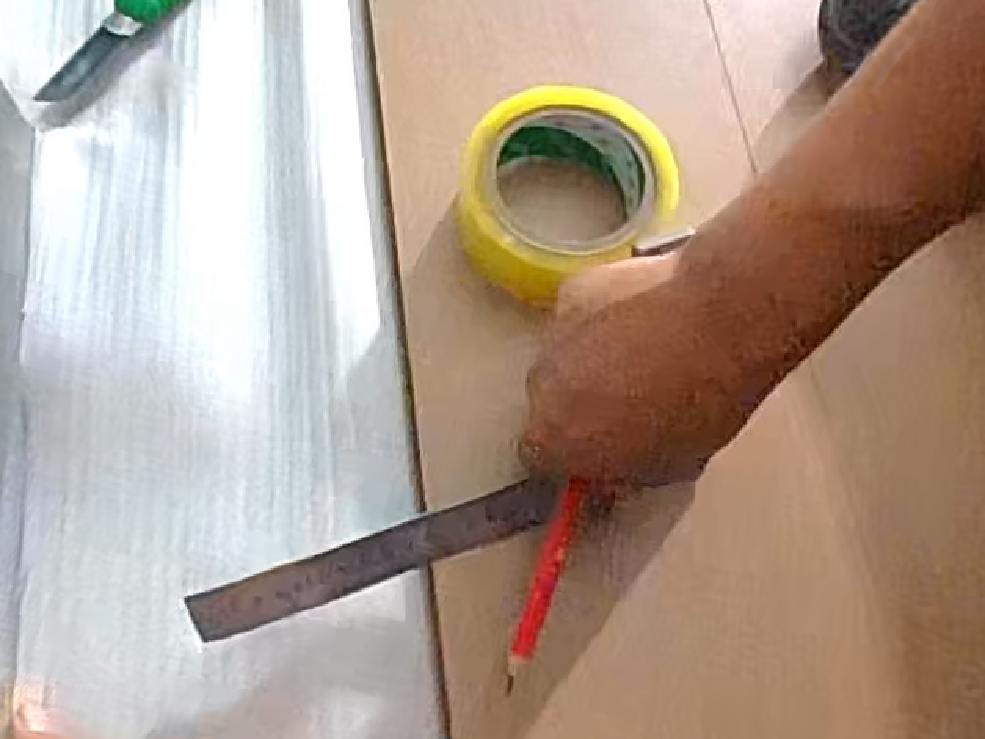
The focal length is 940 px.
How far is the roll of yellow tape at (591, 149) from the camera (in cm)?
49.3
